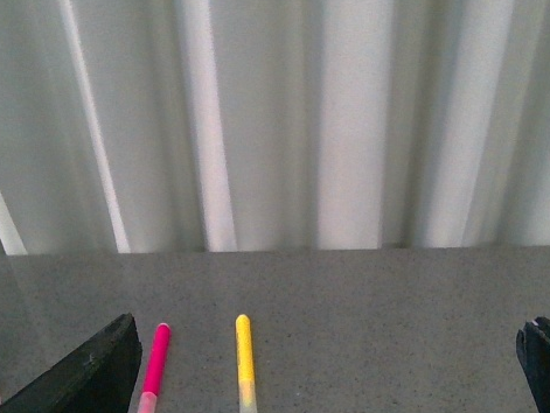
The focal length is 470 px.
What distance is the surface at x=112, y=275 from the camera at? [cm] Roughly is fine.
The camera is 62 centimetres from the surface at x=112, y=275.
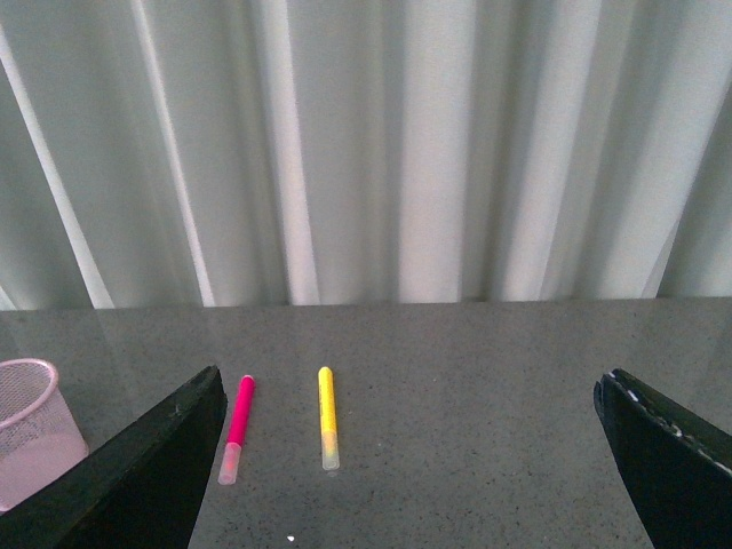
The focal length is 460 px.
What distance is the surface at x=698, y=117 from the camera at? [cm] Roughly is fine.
The camera is 52 centimetres from the surface at x=698, y=117.
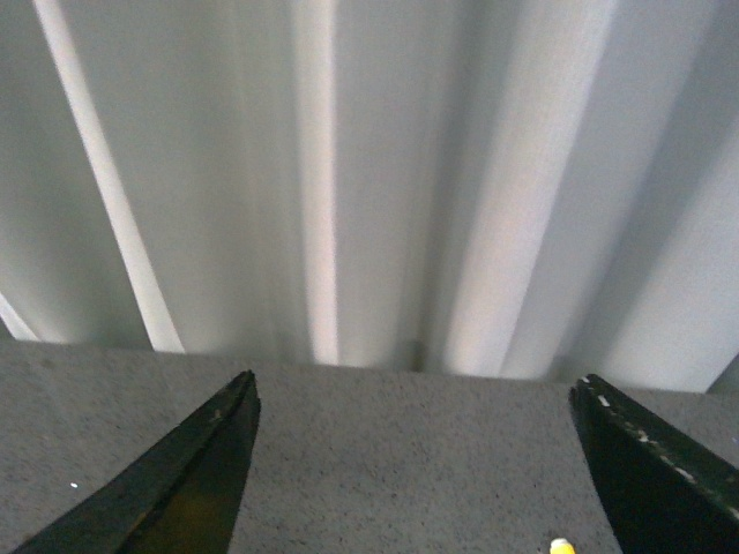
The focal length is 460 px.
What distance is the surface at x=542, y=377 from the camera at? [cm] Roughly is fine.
The camera is 47 centimetres from the surface at x=542, y=377.
